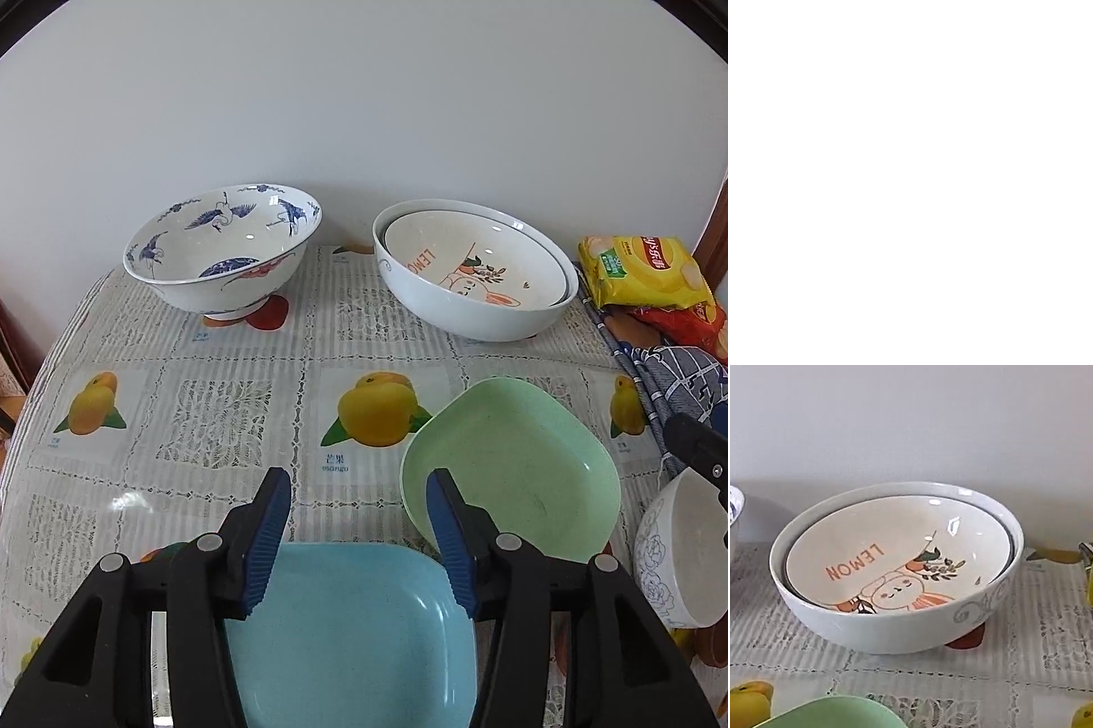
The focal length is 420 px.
farther item, the spot at pixel <888, 697> vs the spot at pixel <1045, 434>: the spot at pixel <1045, 434>
the spot at pixel <844, 561> range from camera: 0.386 m
distance from the spot at pixel <1075, 615> to the spot at pixel <738, 610>: 0.304 m
the spot at pixel <738, 610> z-depth: 0.374 m
the spot at pixel <851, 381> range from camera: 0.385 m
closest between the spot at pixel <1075, 615> and the spot at pixel <782, 427>: the spot at pixel <1075, 615>
Euclidean the spot at pixel <888, 697>–the spot at pixel <782, 427>: 0.292 m
the spot at pixel <844, 561> / the spot at pixel <1045, 434> distance: 0.224 m
